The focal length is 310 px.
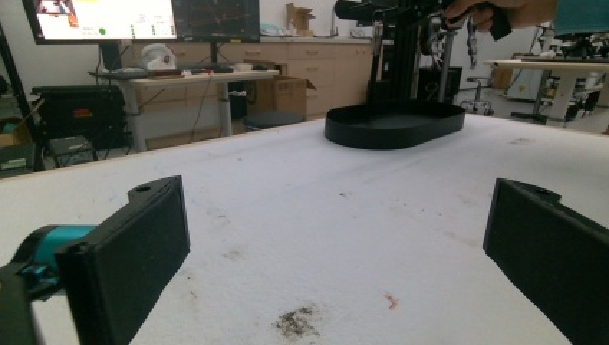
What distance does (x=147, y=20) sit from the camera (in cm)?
152.6

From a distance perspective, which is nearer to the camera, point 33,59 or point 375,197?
point 375,197

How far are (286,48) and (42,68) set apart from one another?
1.861m

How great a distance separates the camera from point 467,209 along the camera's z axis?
0.921ft

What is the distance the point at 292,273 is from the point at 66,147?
159.7 centimetres

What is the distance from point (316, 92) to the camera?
3.187m

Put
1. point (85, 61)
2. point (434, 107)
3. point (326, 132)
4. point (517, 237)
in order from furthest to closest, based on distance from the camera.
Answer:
point (85, 61), point (434, 107), point (326, 132), point (517, 237)

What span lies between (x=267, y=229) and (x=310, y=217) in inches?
1.52

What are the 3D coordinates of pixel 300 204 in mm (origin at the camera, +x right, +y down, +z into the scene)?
(-3, 29, 286)

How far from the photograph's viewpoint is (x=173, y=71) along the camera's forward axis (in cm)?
153.3

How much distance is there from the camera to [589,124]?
2.043 meters

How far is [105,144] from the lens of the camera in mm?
2306

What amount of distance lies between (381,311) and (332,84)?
3283 mm

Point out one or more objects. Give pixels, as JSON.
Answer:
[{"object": "tray", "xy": [395, 125]}]

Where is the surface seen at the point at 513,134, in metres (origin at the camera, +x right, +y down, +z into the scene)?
(0.354, -0.065, 0.524)

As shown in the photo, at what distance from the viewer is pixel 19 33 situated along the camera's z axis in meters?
2.096

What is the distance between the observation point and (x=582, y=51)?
2020 mm

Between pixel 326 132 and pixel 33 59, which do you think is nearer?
pixel 326 132
